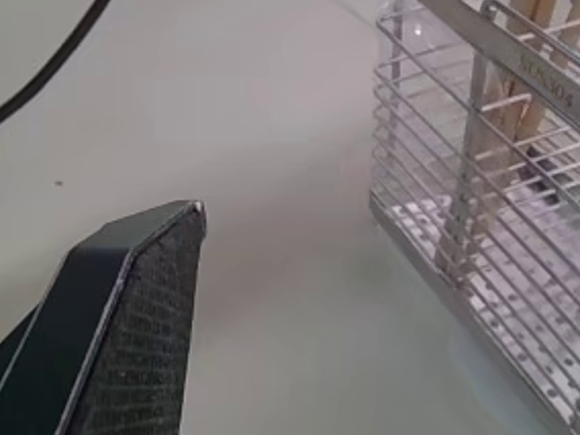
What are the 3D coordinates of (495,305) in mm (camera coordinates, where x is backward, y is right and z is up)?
(-320, 81, -34)

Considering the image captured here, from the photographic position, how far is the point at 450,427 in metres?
0.29

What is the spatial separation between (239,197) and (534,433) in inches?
6.73

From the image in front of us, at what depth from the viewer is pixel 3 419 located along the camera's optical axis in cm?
6.2

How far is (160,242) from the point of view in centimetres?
8.4

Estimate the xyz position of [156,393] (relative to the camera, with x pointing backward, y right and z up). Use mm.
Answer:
(-81, -13, -17)

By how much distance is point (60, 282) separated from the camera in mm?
75

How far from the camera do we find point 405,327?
32.9cm

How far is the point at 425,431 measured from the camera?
0.963 ft

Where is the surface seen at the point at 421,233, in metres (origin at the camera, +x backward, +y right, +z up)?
(-0.357, 0.058, -0.007)

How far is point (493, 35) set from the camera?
237mm

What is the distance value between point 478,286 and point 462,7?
126mm

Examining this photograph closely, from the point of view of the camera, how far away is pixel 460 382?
0.31 metres

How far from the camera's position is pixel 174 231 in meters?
0.09

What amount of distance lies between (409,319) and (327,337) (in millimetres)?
35

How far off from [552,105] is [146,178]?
8.95 inches
